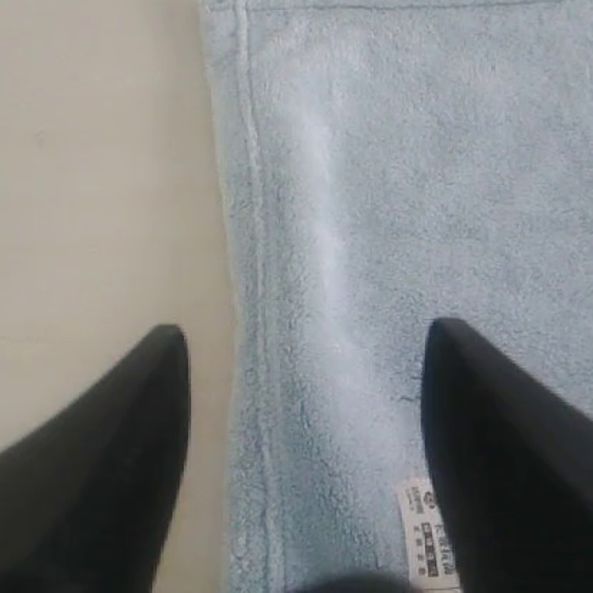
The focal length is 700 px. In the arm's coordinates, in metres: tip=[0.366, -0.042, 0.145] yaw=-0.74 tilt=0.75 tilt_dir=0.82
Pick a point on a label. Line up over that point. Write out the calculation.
Label: pixel (431, 560)
Spot straight below the gripper: (304, 465)
Gap right in the image ≈ 0.044 m
Gap up in the image ≈ -0.032 m
Image right, in the arm's axes = (cos(yaw), sin(yaw)) = (cos(-0.74), sin(-0.74)) = (0.738, -0.674)
Image up, in the arm's axes = (-sin(yaw), cos(yaw)) = (0.674, 0.738)
Move = gap right × image right + gap up × image up = 0.044 × (0.738, -0.674) + (-0.032) × (0.674, 0.738) = (0.011, -0.053) m
Goal = tip + move = (0.366, -0.042) + (0.011, -0.053) = (0.377, -0.095) m
Length of the move = √(0.011² + (-0.053)²) = 0.054 m
Already lined up (within 0.02 m)? 0.054 ≥ 0.02, so no
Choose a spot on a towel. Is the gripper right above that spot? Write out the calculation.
Towel: pixel (520, 151)
Spot straight below the gripper: (304, 465)
Gap right in the image ≈ 0.099 m
Gap up in the image ≈ 0.138 m
Image right, in the arm's axes = (cos(yaw), sin(yaw)) = (cos(-0.74), sin(-0.74)) = (0.738, -0.674)
Image up, in the arm's axes = (-sin(yaw), cos(yaw)) = (0.674, 0.738)
Move = gap right × image right + gap up × image up = 0.099 × (0.738, -0.674) + 0.138 × (0.674, 0.738) = (0.166, 0.035) m
Goal = tip + move = (0.366, -0.042) + (0.166, 0.035) = (0.532, -0.007) m
Length of the move = √(0.166² + 0.035²) = 0.170 m
Lined up (within 0.02 m)? 0.170 ≥ 0.02, so no
